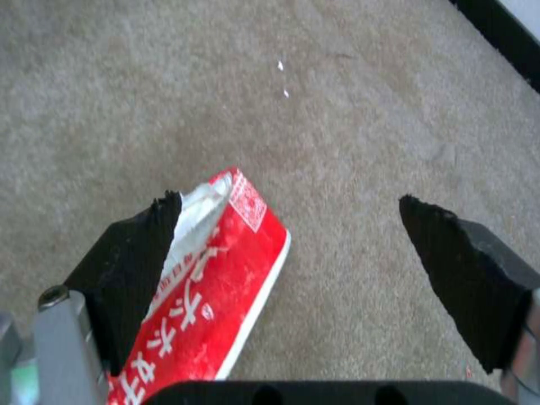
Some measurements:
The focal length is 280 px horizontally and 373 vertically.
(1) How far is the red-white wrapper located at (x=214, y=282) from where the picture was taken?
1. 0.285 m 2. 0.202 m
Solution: 2.
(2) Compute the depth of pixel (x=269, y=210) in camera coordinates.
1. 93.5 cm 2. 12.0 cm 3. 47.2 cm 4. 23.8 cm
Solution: 4.
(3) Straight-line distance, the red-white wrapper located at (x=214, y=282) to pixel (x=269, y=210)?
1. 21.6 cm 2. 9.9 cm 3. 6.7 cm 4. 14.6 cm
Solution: 3.
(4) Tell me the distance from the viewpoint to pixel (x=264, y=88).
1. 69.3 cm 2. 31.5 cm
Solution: 2.
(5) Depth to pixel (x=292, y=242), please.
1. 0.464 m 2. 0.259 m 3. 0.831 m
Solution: 2.
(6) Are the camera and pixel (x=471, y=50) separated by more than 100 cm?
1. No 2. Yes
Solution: 1.
